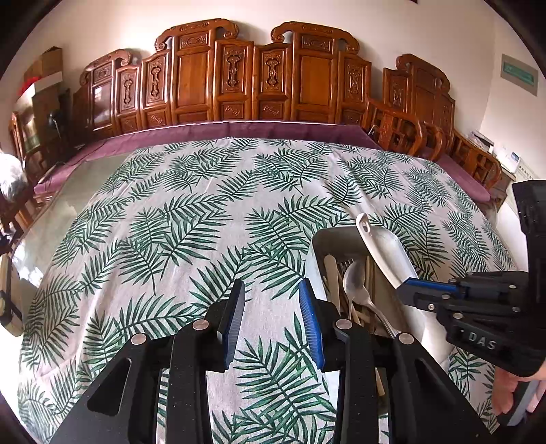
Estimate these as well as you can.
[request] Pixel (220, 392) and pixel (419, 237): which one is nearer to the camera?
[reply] pixel (220, 392)
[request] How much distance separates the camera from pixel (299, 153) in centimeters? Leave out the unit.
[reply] 49.2
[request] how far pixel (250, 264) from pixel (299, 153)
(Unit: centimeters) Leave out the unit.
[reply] 34.0
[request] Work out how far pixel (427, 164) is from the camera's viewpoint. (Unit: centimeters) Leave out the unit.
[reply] 57.9
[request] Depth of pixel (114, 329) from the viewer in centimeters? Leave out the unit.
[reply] 18.0
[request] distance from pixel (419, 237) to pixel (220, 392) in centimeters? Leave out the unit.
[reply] 38.7
